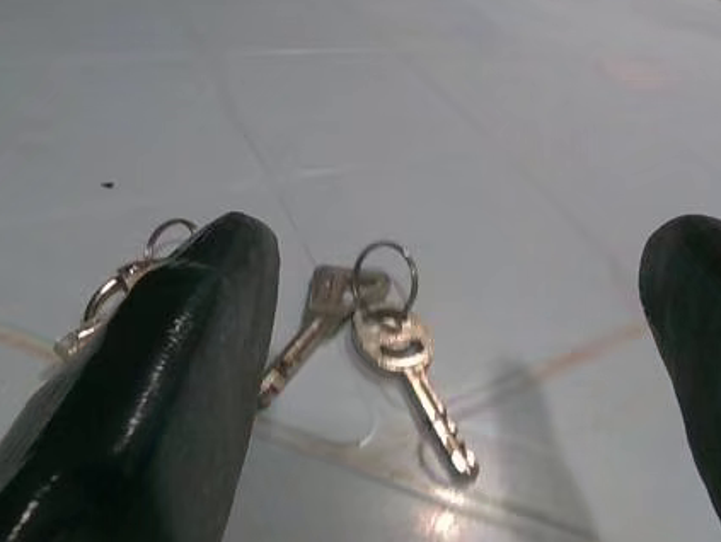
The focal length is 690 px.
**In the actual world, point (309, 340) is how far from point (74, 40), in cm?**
20.9

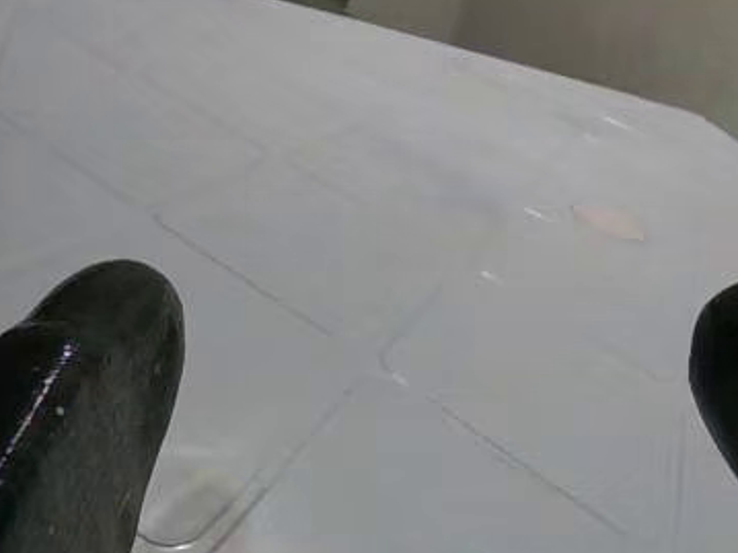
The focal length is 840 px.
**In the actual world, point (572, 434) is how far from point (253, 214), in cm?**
15.6

